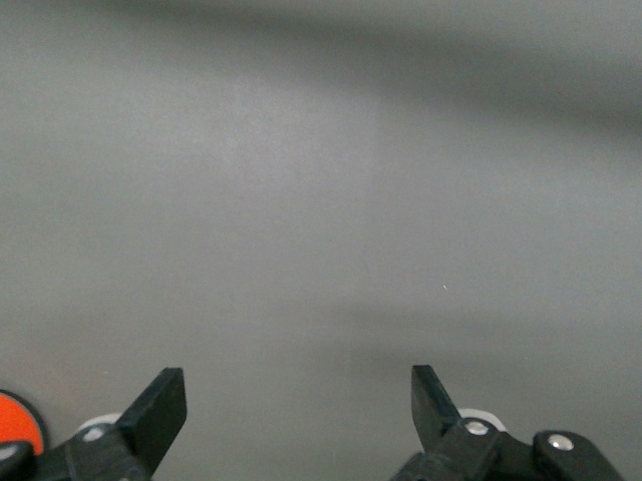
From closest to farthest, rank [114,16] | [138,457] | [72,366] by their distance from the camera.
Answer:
[138,457]
[114,16]
[72,366]

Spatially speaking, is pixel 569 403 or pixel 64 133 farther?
pixel 569 403

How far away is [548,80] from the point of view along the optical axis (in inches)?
22.39

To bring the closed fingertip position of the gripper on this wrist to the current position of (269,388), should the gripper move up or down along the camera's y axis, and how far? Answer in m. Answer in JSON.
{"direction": "down", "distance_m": 0.166}

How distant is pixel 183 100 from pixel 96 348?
1.333 ft

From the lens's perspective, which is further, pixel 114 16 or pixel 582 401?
pixel 582 401

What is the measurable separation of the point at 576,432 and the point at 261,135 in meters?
0.69

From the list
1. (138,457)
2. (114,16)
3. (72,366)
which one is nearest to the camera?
(138,457)

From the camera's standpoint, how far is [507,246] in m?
0.59

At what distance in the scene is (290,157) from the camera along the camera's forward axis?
22.78 inches

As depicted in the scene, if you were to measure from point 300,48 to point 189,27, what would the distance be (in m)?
0.16

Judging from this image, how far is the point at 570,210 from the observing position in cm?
58.9

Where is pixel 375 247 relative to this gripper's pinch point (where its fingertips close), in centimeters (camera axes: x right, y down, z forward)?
(8.9, -5.9, 42.8)

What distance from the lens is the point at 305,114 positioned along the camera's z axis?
0.57 meters

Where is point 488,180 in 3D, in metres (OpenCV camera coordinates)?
(0.247, -0.096, 0.584)

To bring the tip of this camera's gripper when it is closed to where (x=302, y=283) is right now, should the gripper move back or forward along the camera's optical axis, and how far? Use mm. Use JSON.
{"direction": "forward", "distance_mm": 434}

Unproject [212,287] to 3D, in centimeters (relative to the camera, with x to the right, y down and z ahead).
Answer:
(-17.2, 6.5, 59.8)

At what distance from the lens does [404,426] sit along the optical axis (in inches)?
24.51

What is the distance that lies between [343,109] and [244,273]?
0.940 feet

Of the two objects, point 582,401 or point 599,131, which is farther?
point 582,401

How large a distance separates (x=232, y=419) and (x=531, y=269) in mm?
527

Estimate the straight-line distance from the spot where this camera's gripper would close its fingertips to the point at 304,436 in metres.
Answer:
0.52

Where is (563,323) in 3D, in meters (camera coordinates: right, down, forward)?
(0.376, 0.123, 0.607)

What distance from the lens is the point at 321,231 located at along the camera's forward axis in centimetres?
59.0

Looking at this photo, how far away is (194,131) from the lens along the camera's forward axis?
0.57m

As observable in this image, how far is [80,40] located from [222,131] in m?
0.24

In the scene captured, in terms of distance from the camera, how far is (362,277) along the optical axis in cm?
59.7
